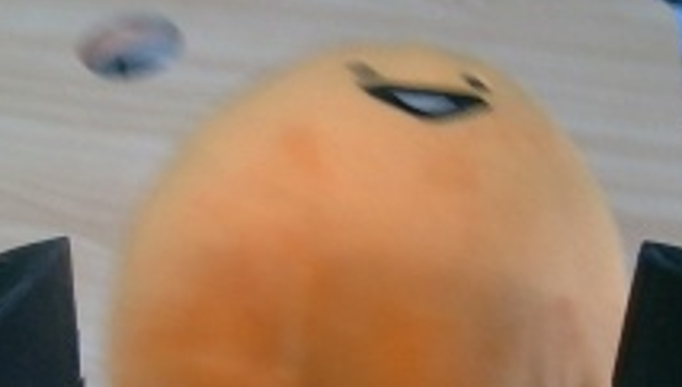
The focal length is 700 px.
Q1. Depth-wise, the spot at [494, 27] or the spot at [20, 356]: which comes first? Answer in a sentence.
A1. Of the spot at [494, 27] and the spot at [20, 356], nearest the camera position is the spot at [20, 356].

Q2. Would you say the spot at [641, 343] is behind the spot at [123, 110], depth-wise, from the camera's view?
A2. no

Q3. Give an estimate of the distance between the spot at [641, 343] and the spot at [123, 110]. Answer in a sentence.
A3. Taking depth into account, the spot at [641, 343] and the spot at [123, 110] are 25.8 cm apart.

Q4. Is the spot at [187, 81] less than 20 cm away from where the picture was taken?
A4. no

